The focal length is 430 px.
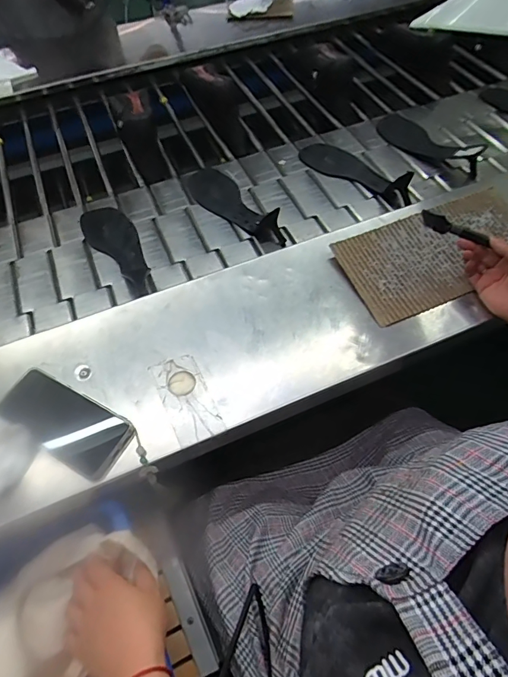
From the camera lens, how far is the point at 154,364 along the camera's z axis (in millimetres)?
592

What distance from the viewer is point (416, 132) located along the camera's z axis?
927 millimetres

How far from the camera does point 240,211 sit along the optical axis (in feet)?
2.651

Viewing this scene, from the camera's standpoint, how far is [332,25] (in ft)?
3.972

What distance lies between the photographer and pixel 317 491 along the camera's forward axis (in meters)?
0.690

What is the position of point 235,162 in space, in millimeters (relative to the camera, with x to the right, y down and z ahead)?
(-37, -363, 883)

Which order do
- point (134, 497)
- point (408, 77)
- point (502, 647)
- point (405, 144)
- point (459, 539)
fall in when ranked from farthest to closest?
1. point (408, 77)
2. point (405, 144)
3. point (134, 497)
4. point (459, 539)
5. point (502, 647)

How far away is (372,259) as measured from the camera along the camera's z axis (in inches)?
26.52

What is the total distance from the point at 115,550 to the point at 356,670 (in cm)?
33.8

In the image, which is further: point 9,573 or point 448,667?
point 9,573

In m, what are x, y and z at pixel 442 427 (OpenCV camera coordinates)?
(0.299, 0.142, 0.682)

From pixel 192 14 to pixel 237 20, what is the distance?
142 mm

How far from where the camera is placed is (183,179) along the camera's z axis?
0.861 metres

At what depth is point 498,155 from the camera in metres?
0.909

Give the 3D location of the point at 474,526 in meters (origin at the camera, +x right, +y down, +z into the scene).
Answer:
(0.127, 0.109, 0.248)

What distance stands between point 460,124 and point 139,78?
791 mm

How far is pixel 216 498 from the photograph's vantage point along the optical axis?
2.084ft

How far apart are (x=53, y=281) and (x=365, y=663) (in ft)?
2.307

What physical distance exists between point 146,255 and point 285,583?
1.824 ft

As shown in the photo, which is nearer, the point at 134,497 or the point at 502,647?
the point at 502,647

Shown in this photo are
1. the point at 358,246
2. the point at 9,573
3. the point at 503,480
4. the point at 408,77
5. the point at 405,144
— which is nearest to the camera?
the point at 503,480

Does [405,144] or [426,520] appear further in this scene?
[405,144]

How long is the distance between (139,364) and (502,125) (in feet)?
3.203
